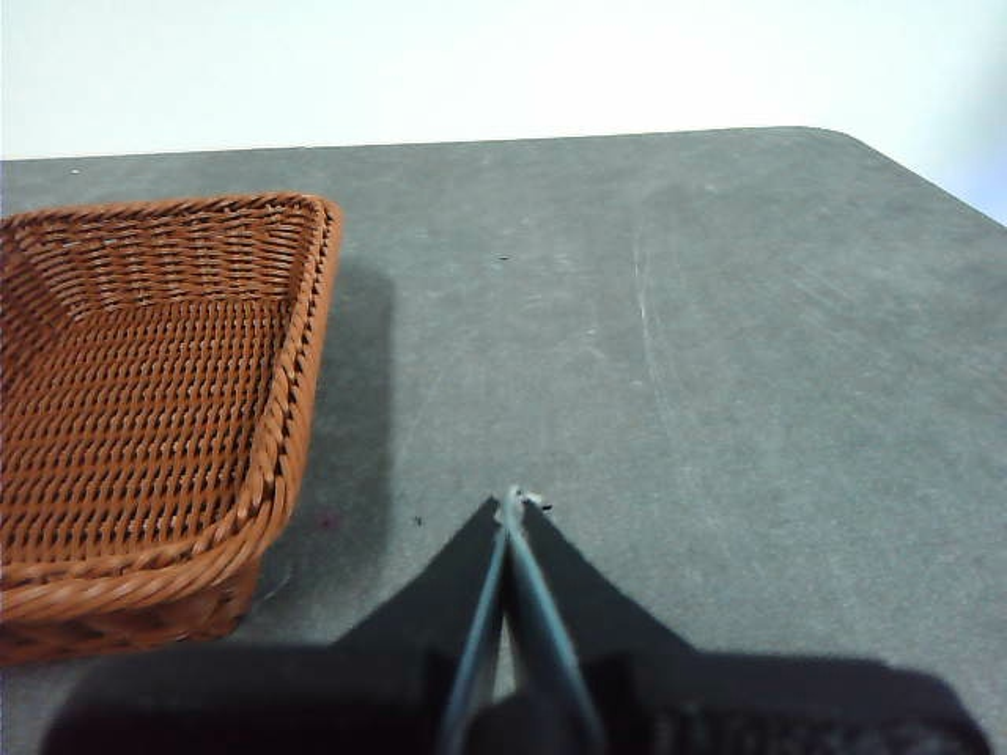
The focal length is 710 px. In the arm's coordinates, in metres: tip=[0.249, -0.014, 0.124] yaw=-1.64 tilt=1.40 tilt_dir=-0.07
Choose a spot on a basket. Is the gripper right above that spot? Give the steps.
Basket: at (301, 362)
Spot straight below the gripper: below the picture
Error right in the picture ≈ -0.079 m
Error up in the picture ≈ 0.127 m
Picture right, in the arm's axes = (cos(yaw), sin(yaw)) = (cos(-1.64), sin(-1.64)) = (-0.069, -0.998)
Picture up, in the arm's axes = (-sin(yaw), cos(yaw)) = (0.998, -0.069)
Move = error right × picture right + error up × picture up = -0.079 × (-0.069, -0.998) + 0.127 × (0.998, -0.069) = (0.132, 0.070) m
Goal = tip + move = (0.249, -0.014) + (0.132, 0.070) = (0.381, 0.056) m
Distance to move = √(0.132² + 0.070²) = 0.149 m
Lined up (within 0.02 m)? 0.149 ≥ 0.02, so no
